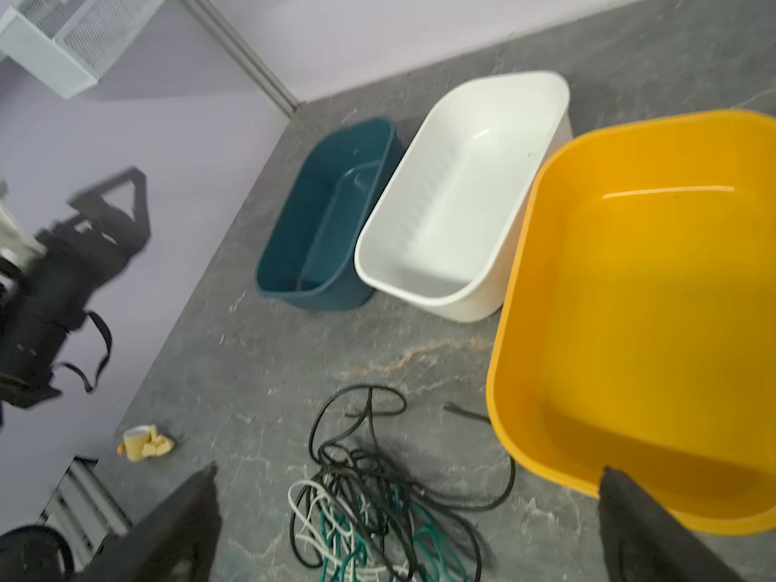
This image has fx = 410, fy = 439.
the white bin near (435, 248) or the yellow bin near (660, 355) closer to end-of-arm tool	The yellow bin.
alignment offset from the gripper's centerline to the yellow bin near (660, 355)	17.7 cm to the right, then 9.7 cm down.
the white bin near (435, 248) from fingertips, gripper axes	3.6 cm to the right, then 10.6 cm down, then 34.5 cm forward.
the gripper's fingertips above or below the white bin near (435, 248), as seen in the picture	Below.
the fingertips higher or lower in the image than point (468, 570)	Higher.
